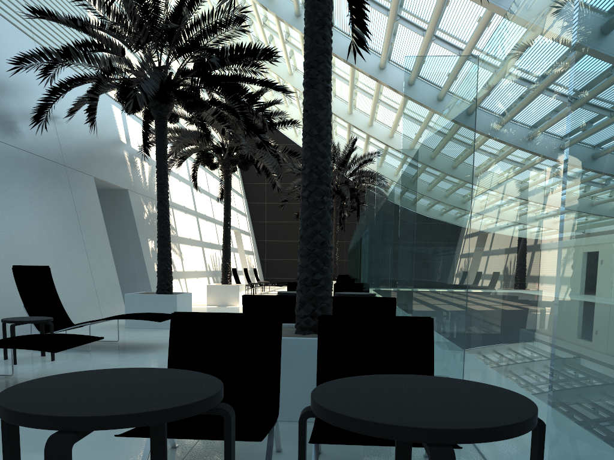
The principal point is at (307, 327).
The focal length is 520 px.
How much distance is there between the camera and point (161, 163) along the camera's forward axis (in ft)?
33.0

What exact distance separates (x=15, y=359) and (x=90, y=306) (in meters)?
4.79

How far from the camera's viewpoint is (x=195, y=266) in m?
19.1

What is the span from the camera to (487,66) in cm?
338

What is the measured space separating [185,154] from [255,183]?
2106 centimetres

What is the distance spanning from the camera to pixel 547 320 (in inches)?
91.4

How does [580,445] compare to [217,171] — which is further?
[217,171]

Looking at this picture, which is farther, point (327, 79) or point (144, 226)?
point (144, 226)

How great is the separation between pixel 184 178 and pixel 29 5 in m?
9.44

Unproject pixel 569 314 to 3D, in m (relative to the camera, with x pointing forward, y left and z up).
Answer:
(1.00, -0.50, 0.02)

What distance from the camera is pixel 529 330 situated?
2532 millimetres

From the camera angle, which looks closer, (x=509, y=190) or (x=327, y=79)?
(x=509, y=190)

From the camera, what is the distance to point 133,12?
26.3 ft

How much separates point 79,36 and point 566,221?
49.3 feet

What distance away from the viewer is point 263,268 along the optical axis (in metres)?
34.8

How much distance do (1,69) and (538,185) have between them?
399 inches

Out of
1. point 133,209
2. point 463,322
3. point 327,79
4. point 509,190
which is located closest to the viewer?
point 509,190

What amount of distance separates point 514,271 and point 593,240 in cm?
188

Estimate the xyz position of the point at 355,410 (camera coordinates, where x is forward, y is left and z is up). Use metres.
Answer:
(1.46, -0.13, -0.23)

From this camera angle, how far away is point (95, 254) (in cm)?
1137

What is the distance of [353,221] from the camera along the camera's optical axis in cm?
3411

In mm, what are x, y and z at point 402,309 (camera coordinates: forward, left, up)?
(3837, -698, 127)

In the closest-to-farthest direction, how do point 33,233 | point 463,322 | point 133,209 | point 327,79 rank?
1. point 463,322
2. point 327,79
3. point 33,233
4. point 133,209
